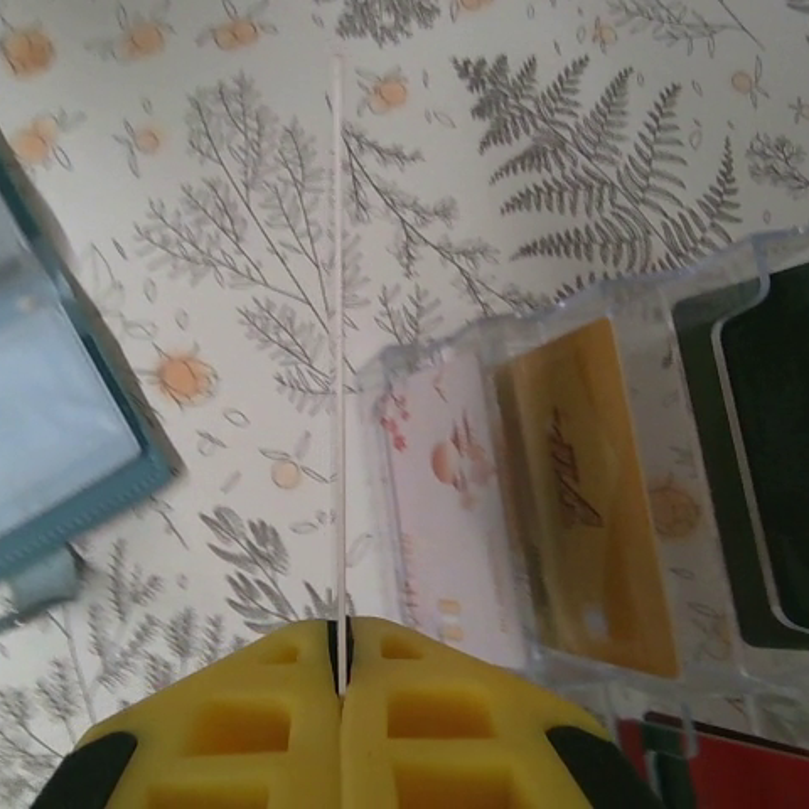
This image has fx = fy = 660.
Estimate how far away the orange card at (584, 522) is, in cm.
16.9
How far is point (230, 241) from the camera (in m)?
0.236
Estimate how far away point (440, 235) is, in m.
0.241
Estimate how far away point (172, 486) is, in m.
0.221
